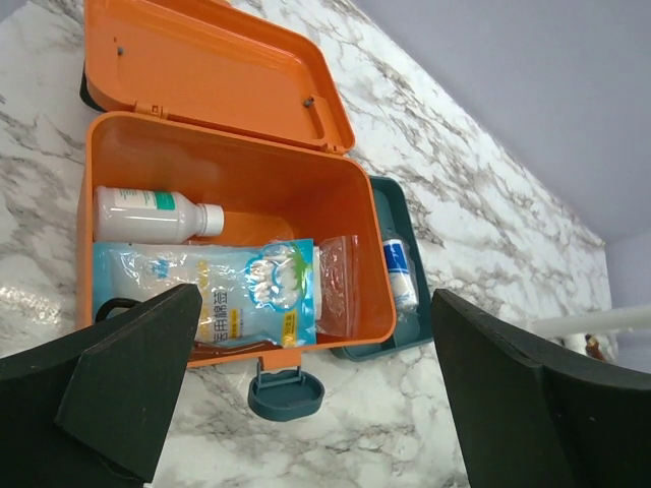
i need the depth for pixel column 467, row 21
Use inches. 25.5in
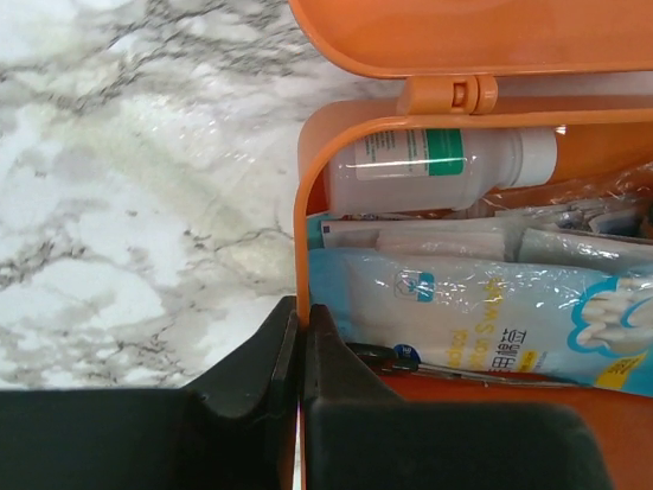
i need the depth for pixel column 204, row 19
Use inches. 9.1in
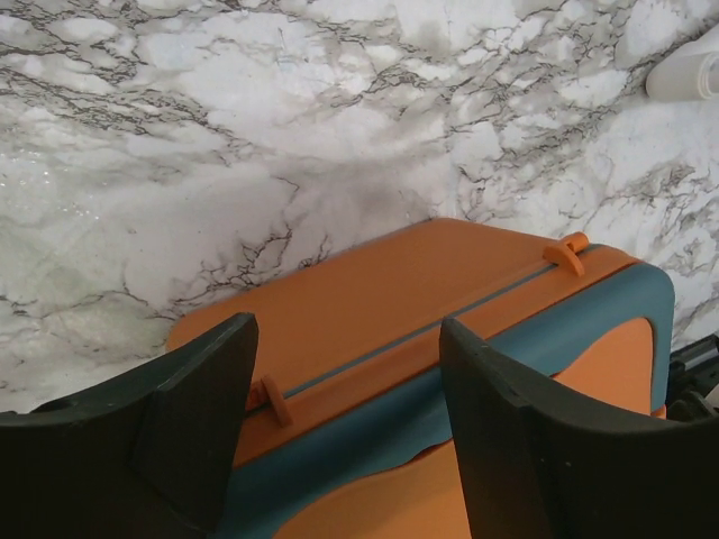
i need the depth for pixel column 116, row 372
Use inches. 9.6in
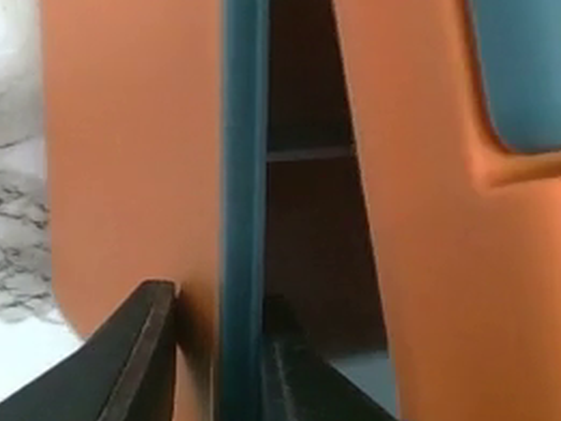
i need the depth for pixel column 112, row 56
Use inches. 6.8in
